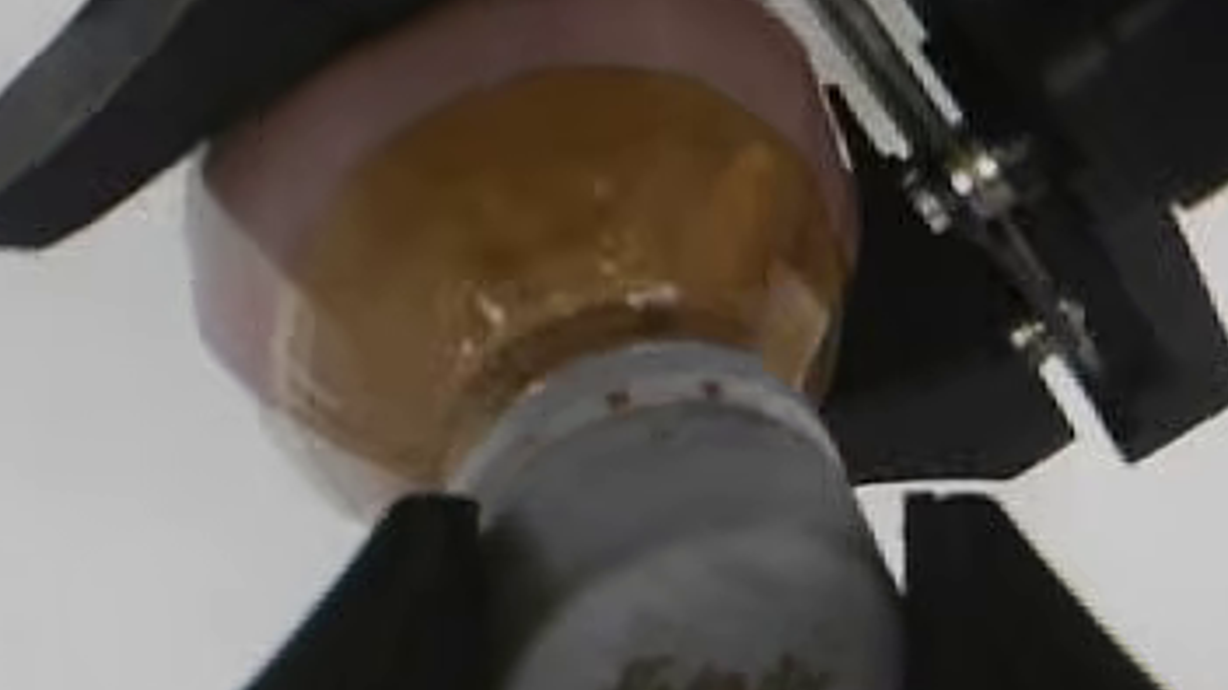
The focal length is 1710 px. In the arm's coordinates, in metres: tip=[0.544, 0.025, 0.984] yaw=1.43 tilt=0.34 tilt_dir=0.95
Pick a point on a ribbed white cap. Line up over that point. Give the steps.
Ribbed white cap: pixel (687, 628)
Where the gripper would land: (698, 633)
Offset right in the picture ~ -0.005 m
Offset up in the picture ~ 0.012 m
Picture right, in the arm's axes = (cos(yaw), sin(yaw)) = (cos(1.43), sin(1.43)) = (0.140, 0.990)
Picture up, in the arm's axes = (-sin(yaw), cos(yaw)) = (-0.990, 0.140)
Move = offset right * picture right + offset up * picture up = -0.005 * (0.140, 0.990) + 0.012 * (-0.990, 0.140) = (-0.013, -0.003) m
Goal = tip + move = (0.544, 0.025) + (-0.013, -0.003) = (0.531, 0.022) m
Length of the move = sqrt((-0.013)**2 + (-0.003)**2) = 0.013 m
Lined up before moving (within 0.02 m)? 0.013 < 0.02, so yes
